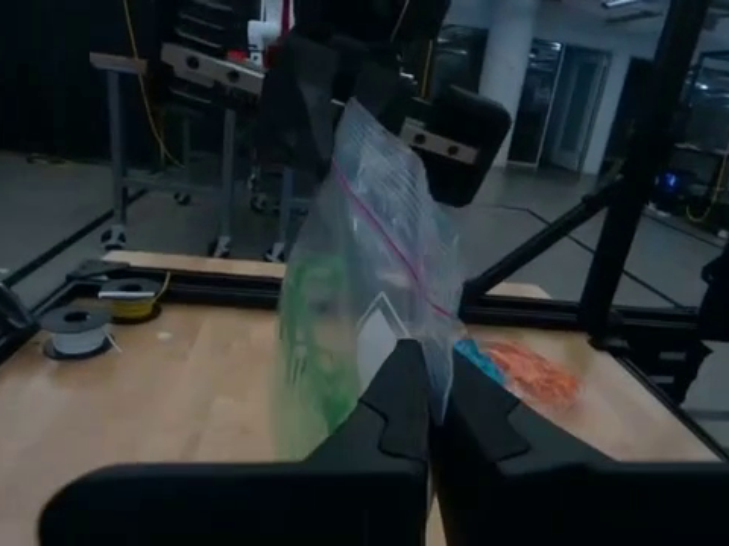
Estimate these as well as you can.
Order the surface at x=664, y=160 and the surface at x=205, y=237 by distance to the camera: which is closest? The surface at x=664, y=160.
Order the surface at x=107, y=423 and the surface at x=454, y=360 by distance to the camera: which is closest? The surface at x=454, y=360.
Order the surface at x=132, y=207 and the surface at x=403, y=343 by distance to the camera: which is closest? The surface at x=403, y=343.
How far off is the surface at x=261, y=305 from whoever took this picture? About 674 mm.
What's the length of the vector from the surface at x=132, y=207 to the surface at x=454, y=360? About 3772 mm.
What is the Euclidean distance between the surface at x=107, y=423 and the surface at x=403, y=343? About 421 mm.
